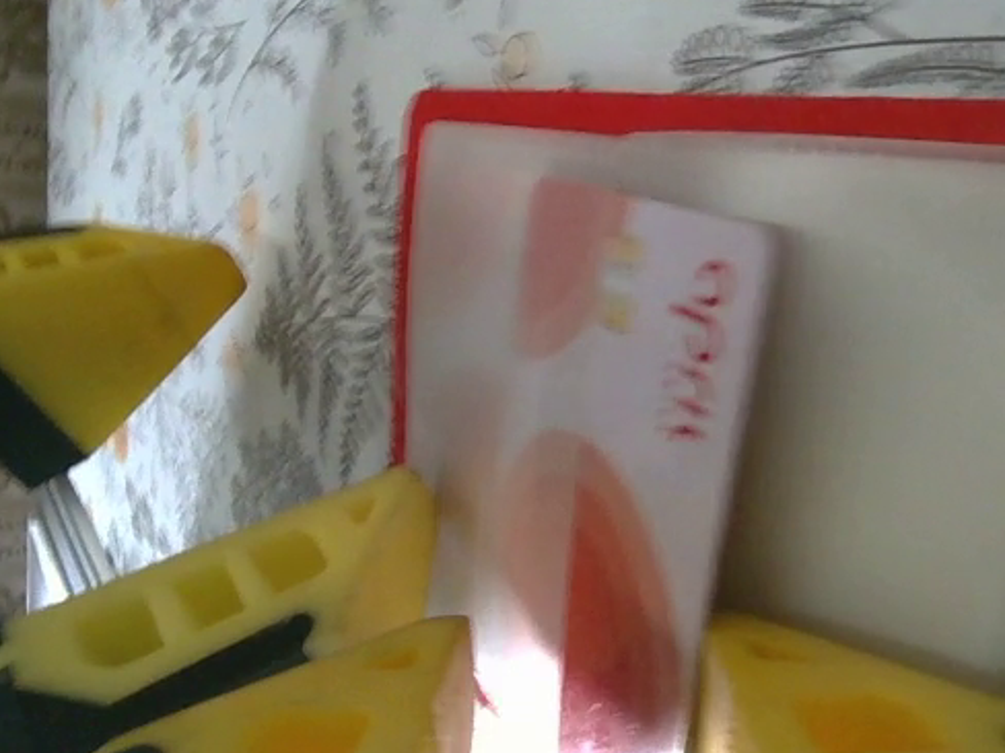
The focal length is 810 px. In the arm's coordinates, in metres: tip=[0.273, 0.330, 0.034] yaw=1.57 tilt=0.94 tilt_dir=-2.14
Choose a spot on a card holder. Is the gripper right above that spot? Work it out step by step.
Card holder: at (814, 118)
Where the gripper would land: (617, 642)
Offset right in the image: about 0.021 m
Offset up in the image: about 0.061 m
Image right, in the arm's axes = (cos(yaw), sin(yaw)) = (cos(1.57), sin(1.57)) = (0.001, 1.000)
Image up, in the arm's axes = (-sin(yaw), cos(yaw)) = (-1.000, 0.001)
Move = offset right * image right + offset up * image up = 0.021 * (0.001, 1.000) + 0.061 * (-1.000, 0.001) = (-0.061, 0.021) m
Target = tip + move = (0.273, 0.330) + (-0.061, 0.021) = (0.212, 0.351) m
Distance to move = sqrt((-0.061)^2 + 0.021^2) = 0.065 m
Lined up (within 0.02 m)? 0.065 >= 0.02, so no
